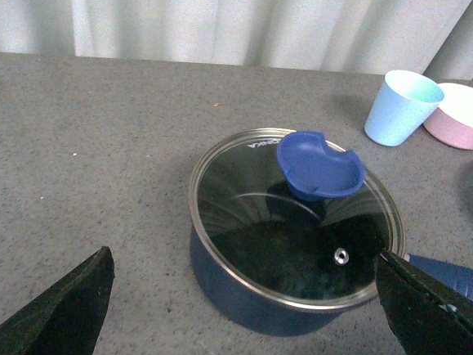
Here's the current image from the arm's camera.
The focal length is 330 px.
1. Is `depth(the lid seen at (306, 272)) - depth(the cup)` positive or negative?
Negative
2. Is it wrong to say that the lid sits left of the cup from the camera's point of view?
No
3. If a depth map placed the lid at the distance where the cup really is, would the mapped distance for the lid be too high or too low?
Too high
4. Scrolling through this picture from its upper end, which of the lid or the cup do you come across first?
The cup
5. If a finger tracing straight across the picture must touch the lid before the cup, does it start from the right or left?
Left
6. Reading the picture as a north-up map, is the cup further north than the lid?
Yes
